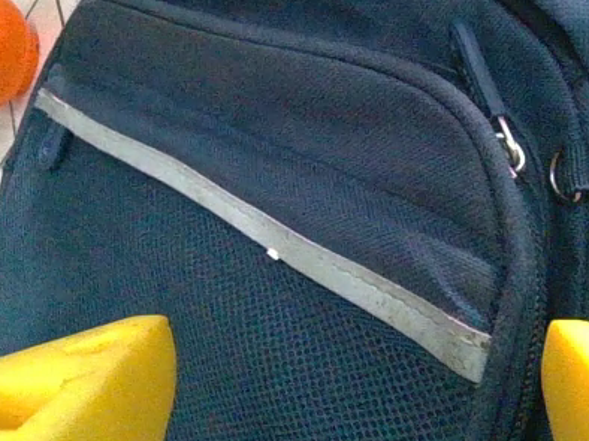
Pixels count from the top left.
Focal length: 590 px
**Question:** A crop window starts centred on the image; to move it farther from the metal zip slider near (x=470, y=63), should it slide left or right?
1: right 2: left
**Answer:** 2: left

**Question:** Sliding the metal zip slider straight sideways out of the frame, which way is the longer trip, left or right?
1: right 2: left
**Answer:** 2: left

